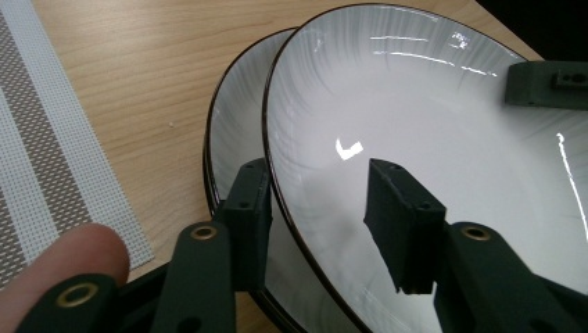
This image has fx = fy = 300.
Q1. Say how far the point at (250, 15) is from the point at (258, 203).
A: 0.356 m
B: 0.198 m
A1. B

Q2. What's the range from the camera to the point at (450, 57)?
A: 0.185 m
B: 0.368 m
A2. A

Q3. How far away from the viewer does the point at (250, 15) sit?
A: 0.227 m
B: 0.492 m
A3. A

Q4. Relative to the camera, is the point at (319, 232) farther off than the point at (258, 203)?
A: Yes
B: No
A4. A

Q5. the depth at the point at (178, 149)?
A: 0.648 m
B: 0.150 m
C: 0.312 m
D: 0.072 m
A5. B

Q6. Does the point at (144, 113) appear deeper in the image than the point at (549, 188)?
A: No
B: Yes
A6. A

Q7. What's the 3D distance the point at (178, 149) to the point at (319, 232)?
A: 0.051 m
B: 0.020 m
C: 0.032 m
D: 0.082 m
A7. D

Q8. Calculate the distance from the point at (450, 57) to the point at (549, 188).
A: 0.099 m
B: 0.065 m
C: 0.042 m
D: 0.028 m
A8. A

